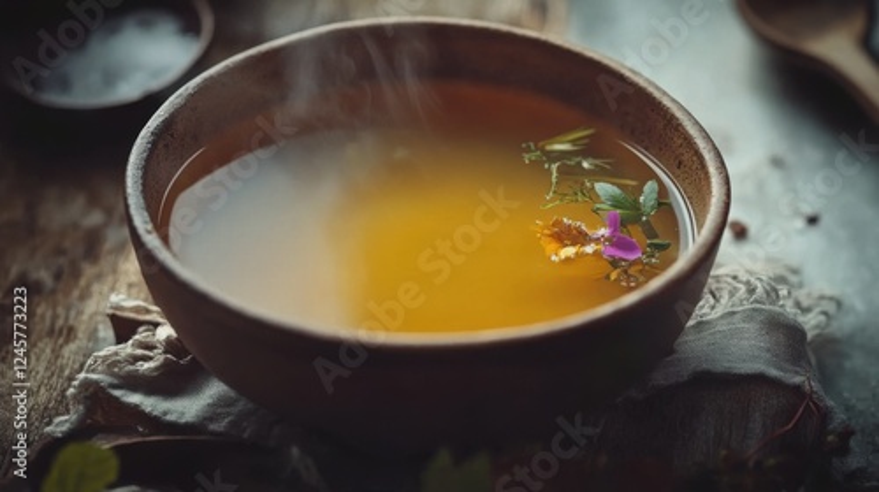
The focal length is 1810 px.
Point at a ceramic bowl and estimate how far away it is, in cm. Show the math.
Pixel: (428, 366)
Opposite edges: (132, 239), (712, 260)
Apparent size = sqrt((712 - 132)**2 + (260 - 239)**2) = 580 px
Actual size ~ 14.2 cm
Depth = focal length * actual size / apparent size = 1810 * 14.2 / 580 = 44.3 cm
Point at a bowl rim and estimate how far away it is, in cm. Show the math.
Pixel: (431, 338)
Opposite edges: (125, 201), (726, 211)
Apparent size = sqrt((726 - 125)**2 + (211 - 201)**2) = 601 px
Actual size ~ 14.9 cm
Depth = focal length * actual size / apparent size = 1810 * 14.9 / 601 = 44.9 cm
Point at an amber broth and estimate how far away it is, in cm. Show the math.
Pixel: (399, 220)
Opposite edges: (167, 225), (684, 209)
Apparent size = sqrt((684 - 167)**2 + (225 - 209)**2) = 517 px
Actual size ~ 14.1 cm
Depth = focal length * actual size / apparent size = 1810 * 14.1 / 517 = 49.4 cm
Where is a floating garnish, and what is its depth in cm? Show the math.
Pixel: (602, 204)
Opposite edges: (542, 141), (646, 280)
Apparent size = sqrt((646 - 542)**2 + (280 - 141)**2) = 174 px
Actual size ~ 4.7 cm
Depth = focal length * actual size / apparent size = 1810 * 4.7 / 174 = 48.9 cm
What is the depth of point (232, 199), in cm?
49.9
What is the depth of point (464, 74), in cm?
53.1
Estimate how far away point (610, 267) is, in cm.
48.0
